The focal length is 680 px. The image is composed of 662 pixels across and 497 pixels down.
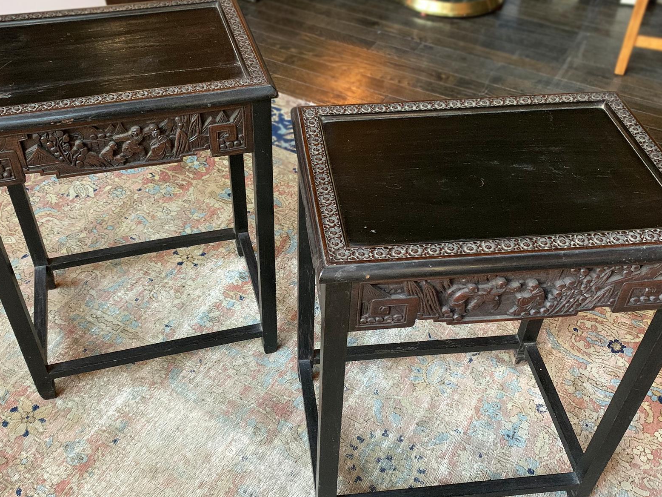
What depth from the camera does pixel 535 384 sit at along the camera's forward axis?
1878 millimetres

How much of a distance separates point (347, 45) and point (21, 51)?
2090 millimetres

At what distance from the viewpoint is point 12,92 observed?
4.61 feet

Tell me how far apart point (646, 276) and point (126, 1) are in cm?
330

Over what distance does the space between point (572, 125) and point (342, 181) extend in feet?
1.73

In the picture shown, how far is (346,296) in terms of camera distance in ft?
3.76

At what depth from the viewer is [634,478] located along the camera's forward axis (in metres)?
1.67

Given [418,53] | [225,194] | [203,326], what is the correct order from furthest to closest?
[418,53]
[225,194]
[203,326]

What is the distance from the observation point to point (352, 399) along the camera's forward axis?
1.82m

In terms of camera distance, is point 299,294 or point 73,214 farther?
point 73,214

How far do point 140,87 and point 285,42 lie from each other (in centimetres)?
210

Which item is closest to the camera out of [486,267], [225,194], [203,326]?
[486,267]

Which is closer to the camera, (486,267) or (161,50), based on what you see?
(486,267)

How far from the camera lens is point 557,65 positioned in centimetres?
330

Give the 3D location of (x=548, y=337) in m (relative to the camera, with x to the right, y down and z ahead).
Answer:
(0.64, 0.26, 2.01)

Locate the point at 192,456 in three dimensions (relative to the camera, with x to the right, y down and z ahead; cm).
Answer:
(-34, 51, 167)

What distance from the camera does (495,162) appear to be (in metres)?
1.33

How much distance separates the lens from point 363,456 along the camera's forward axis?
1.69 m

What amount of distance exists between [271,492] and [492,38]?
106 inches

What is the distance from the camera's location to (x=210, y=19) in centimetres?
168

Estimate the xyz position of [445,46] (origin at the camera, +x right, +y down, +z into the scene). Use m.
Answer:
(0.57, -1.00, 3.43)

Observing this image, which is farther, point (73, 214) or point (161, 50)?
point (73, 214)

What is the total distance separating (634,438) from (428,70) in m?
2.01
